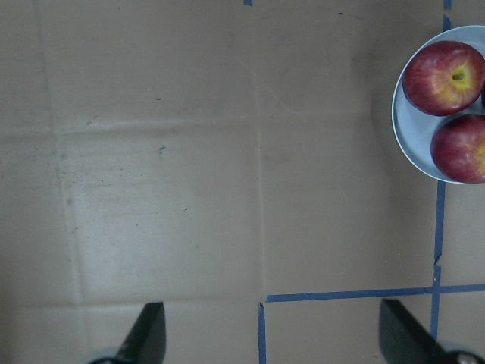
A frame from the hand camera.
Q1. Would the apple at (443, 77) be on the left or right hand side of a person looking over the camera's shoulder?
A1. right

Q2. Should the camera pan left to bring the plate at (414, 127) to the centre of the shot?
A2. no

